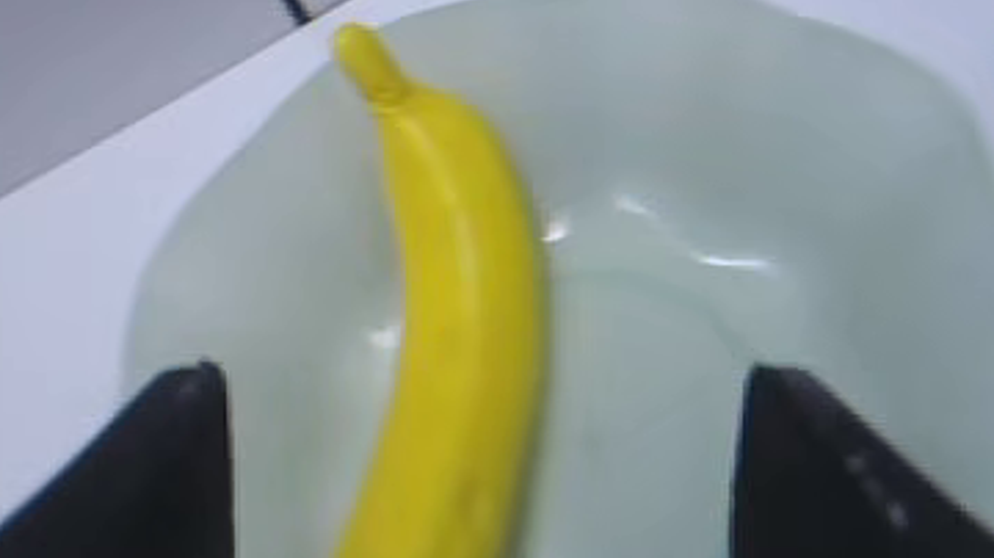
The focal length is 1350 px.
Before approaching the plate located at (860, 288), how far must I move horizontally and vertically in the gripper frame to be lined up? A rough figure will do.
The sideways and vertical offset from the gripper's axis to the plate located at (860, 288) is 98 millimeters to the right and 90 millimeters down.
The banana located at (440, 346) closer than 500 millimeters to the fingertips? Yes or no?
yes
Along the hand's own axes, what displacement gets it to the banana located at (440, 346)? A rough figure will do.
Shift 5 millimeters to the left, 101 millimeters down and 183 millimeters forward.
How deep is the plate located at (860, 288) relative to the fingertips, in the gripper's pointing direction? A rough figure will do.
193 millimeters forward.
